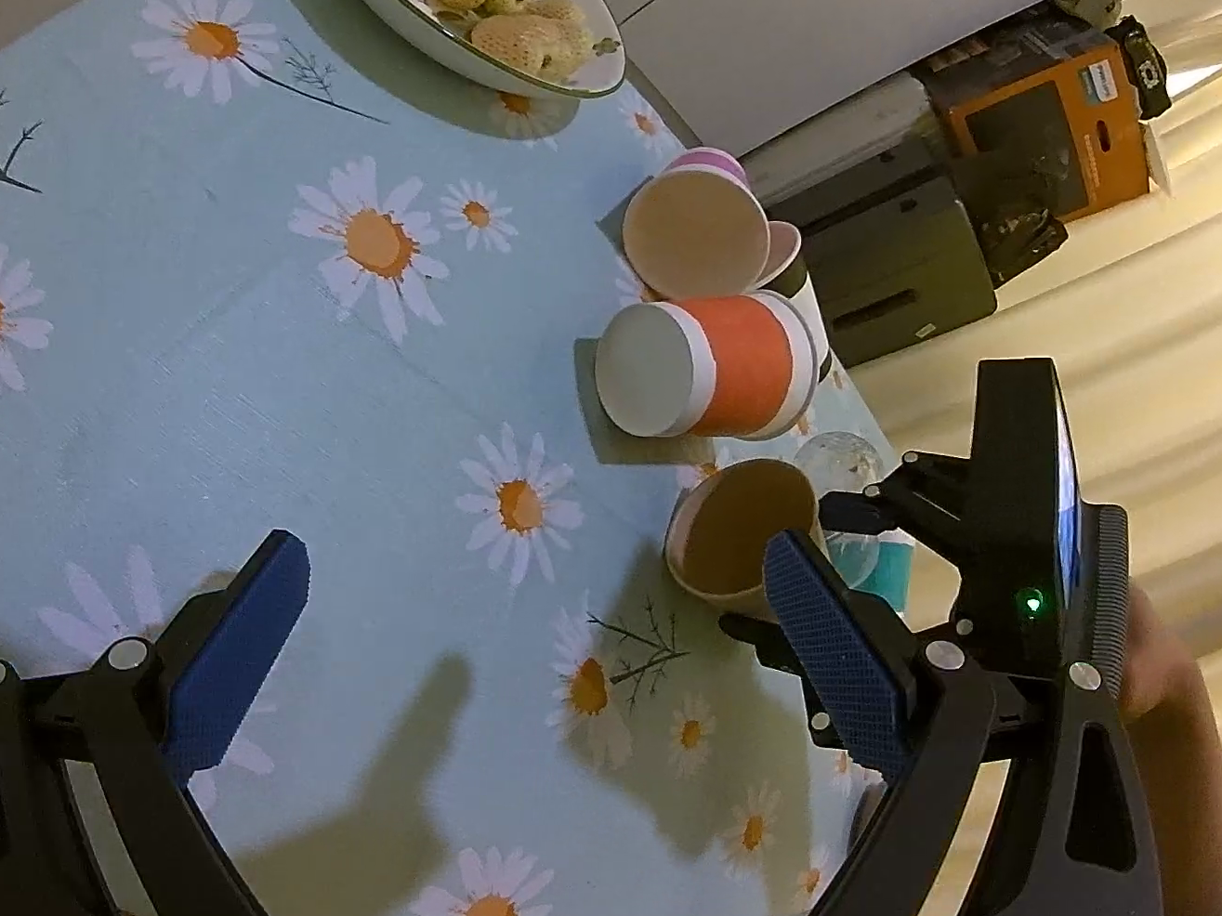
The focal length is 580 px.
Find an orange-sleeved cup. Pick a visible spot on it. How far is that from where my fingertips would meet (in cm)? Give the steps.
Where the fingertips would meet: pixel (541, 525), depth ≈ 13.1 cm
Orange-sleeved cup: pixel (727, 364), depth ≈ 22.1 cm
Forward = object depth - fingertip depth = 22.1 - 13.1 = 9.0 cm
Right of the fingertips ≈ 7.4 cm
Down from the fingertips ≈ -3.9 cm
Straight-line distance = √(forward² + right² + down²) = √(9.0² + 7.4² + (-3.9)²) = 12.3 cm
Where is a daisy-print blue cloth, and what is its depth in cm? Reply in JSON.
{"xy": [211, 268], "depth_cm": 14.7}
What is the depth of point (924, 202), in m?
0.966
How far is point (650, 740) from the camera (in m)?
0.206
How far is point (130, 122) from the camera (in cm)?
13.5
